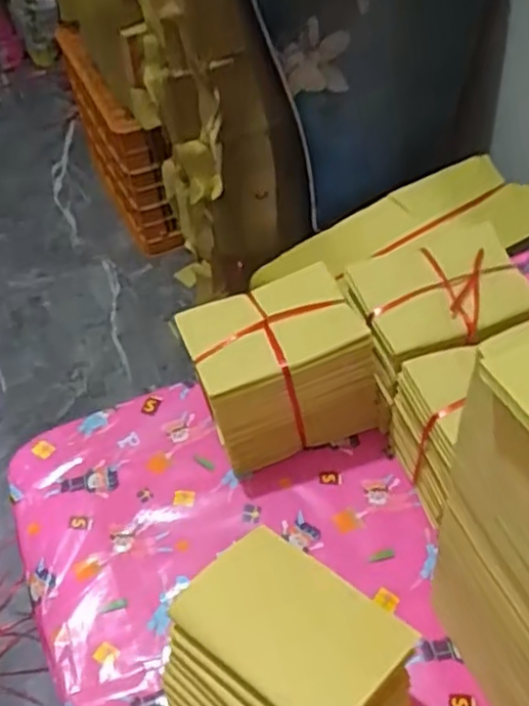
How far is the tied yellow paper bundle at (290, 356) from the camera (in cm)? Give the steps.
Edge pixels: (204, 395), (371, 336)
Real size ≈ 18.0 cm
Size in pixels = √((371 − 204)² + (395 − 336)²) = 177 px
Focal length ≈ 710 px
Depth = focal length × real size ÷ size in pixels = 710 × 18.0 ÷ 177 = 72.2 cm
